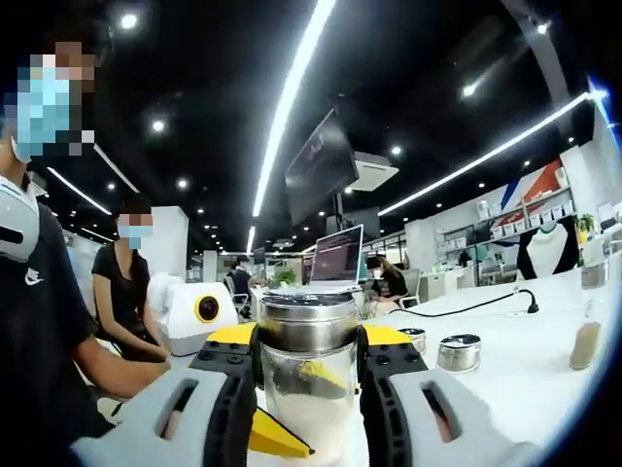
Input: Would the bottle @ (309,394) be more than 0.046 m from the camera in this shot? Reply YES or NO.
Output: YES
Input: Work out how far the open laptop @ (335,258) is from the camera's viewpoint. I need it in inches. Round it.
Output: Around 35 in.
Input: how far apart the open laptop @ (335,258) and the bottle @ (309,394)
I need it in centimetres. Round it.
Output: Roughly 81 cm in a straight line.
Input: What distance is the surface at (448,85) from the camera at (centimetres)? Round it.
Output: Maybe 166 cm.
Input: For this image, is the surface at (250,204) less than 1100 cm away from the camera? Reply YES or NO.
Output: YES
